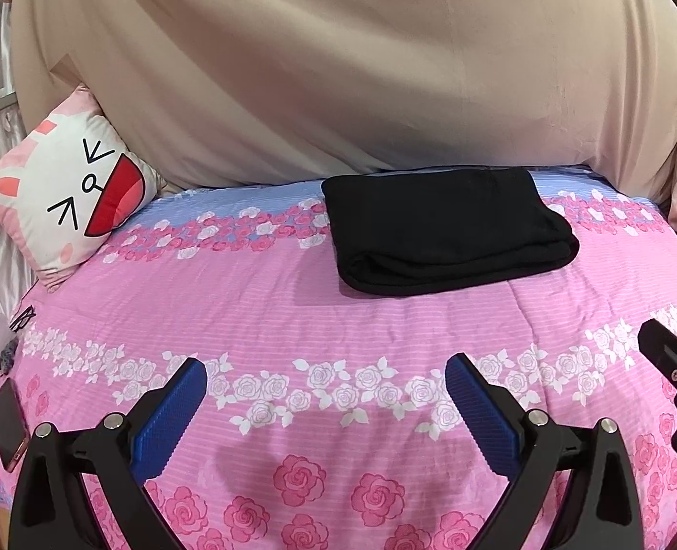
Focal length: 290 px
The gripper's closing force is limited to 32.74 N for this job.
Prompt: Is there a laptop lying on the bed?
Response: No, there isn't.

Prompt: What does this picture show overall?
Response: A robot's gripper jaws reach over a bed with a floral sheet, where a folded black cloth item and a cushion with a cartoon face lie.

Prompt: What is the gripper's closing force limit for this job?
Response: The closing force limit is 32.74 N.

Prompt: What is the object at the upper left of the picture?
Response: A cushion with a cartoon face

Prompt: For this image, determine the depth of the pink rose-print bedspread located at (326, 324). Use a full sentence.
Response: The pink rose-print bedspread located at (326, 324) sits 279 mm from the camera.

